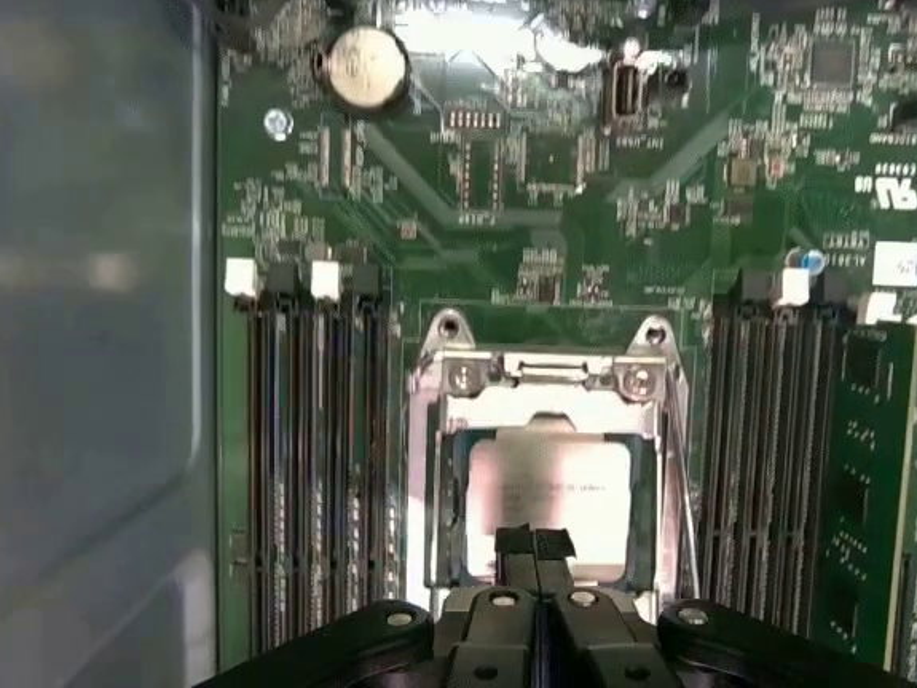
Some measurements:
Query: From the camera's view, does putting your hand on the left side of the motherboard socket and pushing move the motherboard socket toward the coin battery seen at (366, 71)?
Result: no
Query: Suppose this photo were printed on window glass so it reads correctly from indoors. Seen from outdoors, is the cpu to the left or right of the coin battery seen at (366, 71)?
Result: left
Query: Using top-left origin pixel coordinates, which of the coin battery seen at (366, 71) or the cpu has the minimum vertical coordinate?
Result: the coin battery
Query: Reading the photo row by row from the bottom, which of the motherboard socket or the cpu would you reach first?
Result: the cpu
